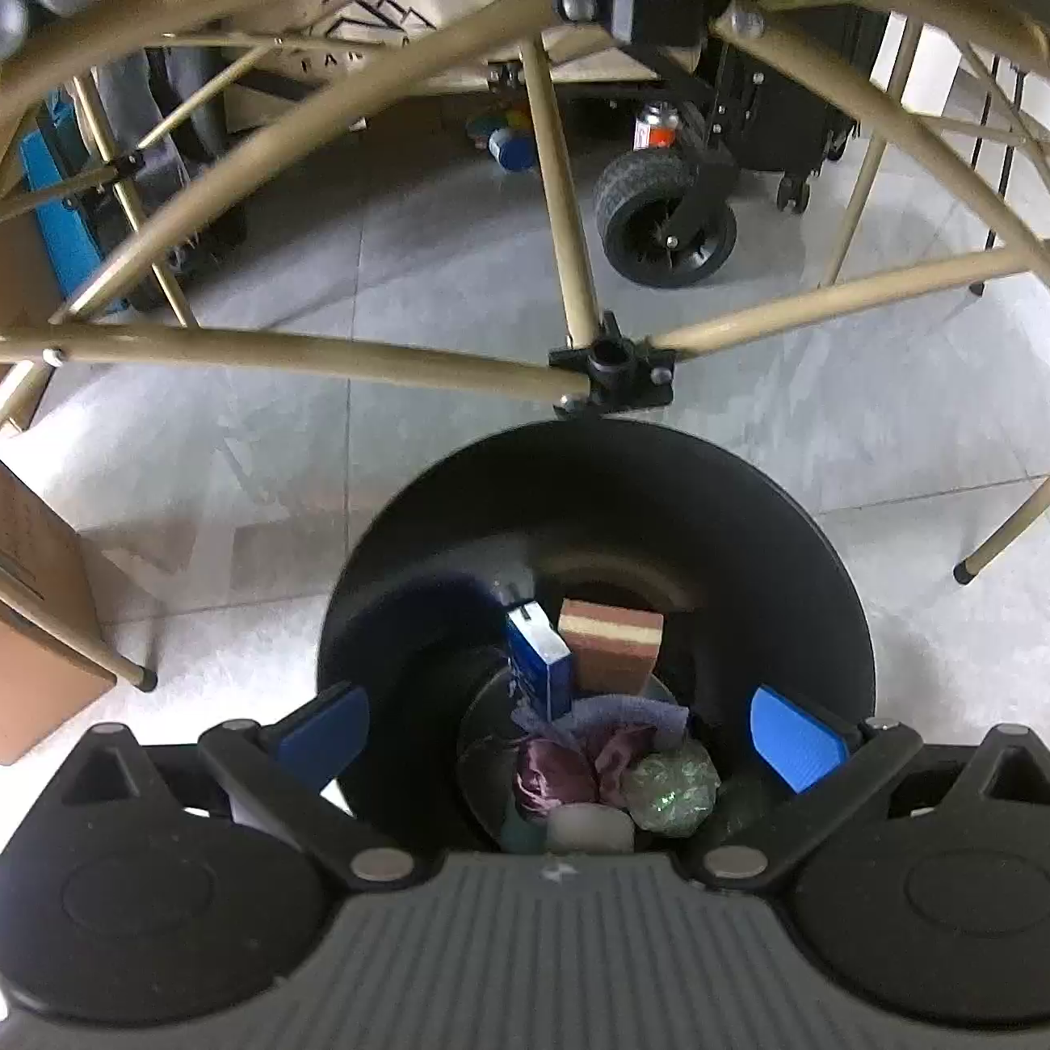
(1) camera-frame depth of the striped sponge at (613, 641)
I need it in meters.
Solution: About 0.398 meters.
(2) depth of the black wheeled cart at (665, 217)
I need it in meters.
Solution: About 0.635 meters.
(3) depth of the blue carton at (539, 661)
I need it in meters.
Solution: About 0.385 meters.
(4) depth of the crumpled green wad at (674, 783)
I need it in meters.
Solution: About 0.361 meters.
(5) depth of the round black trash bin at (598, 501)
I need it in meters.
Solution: About 0.328 meters.
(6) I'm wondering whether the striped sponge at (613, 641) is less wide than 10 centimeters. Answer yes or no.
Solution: Yes
